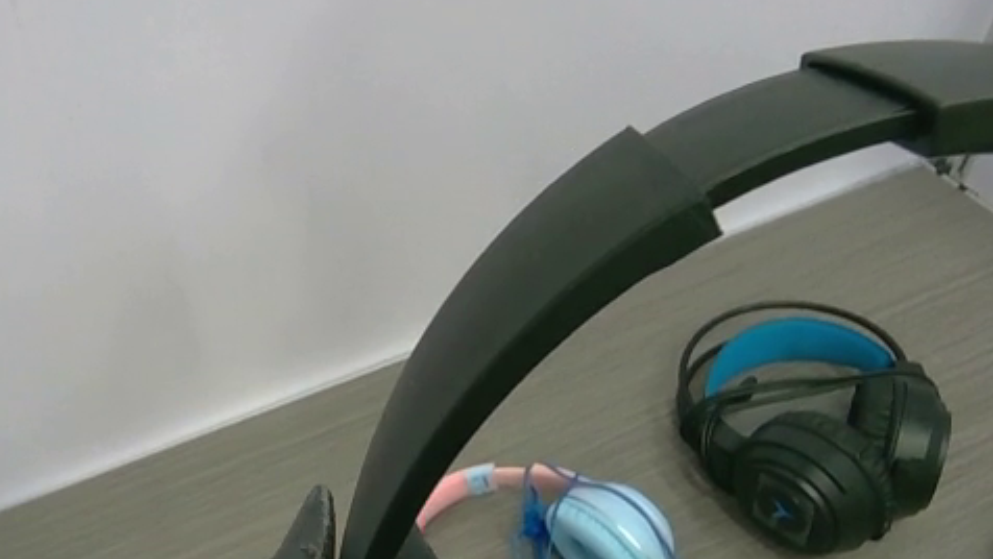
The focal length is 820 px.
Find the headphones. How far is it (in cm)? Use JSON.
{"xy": [822, 482], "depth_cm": 52.0}
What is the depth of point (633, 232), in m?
0.07
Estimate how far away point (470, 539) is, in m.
0.62
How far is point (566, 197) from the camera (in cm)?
8.4
